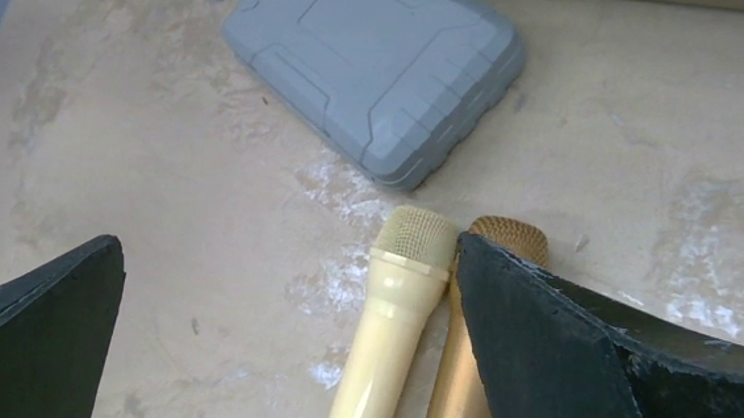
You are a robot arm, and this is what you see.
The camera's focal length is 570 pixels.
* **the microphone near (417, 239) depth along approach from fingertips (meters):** 0.10
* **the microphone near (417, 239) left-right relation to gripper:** right
